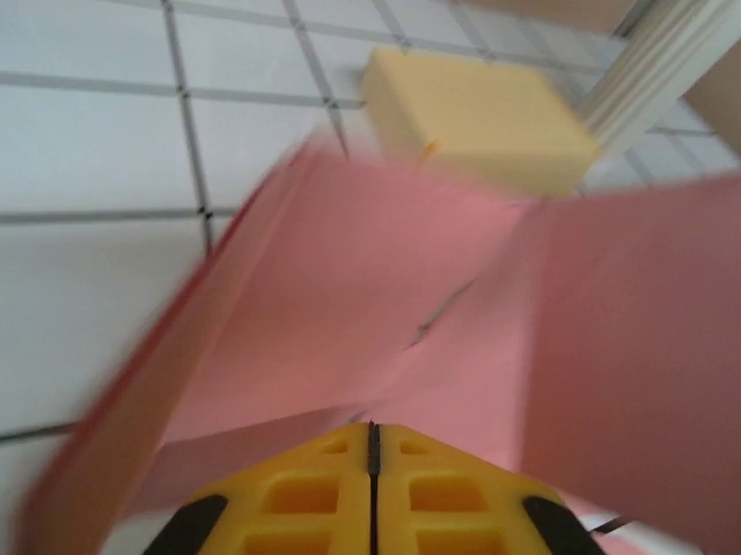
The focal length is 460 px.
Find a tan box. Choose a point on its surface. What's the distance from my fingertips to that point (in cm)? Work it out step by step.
Where the fingertips would meet: pixel (375, 446), depth ≈ 9.4 cm
Tan box: pixel (494, 120), depth ≈ 30.9 cm
Ahead = object depth − fingertip depth = 30.9 − 9.4 = 21.5 cm
Right of the fingertips ≈ 8.4 cm
Down from the fingertips ≈ -14.2 cm
Total distance = √(ahead² + right² + down²) = √(21.5² + 8.4² + (-14.2)²) = 27.1 cm
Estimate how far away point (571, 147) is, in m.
0.321
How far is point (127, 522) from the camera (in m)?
0.157
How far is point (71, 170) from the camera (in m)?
0.229
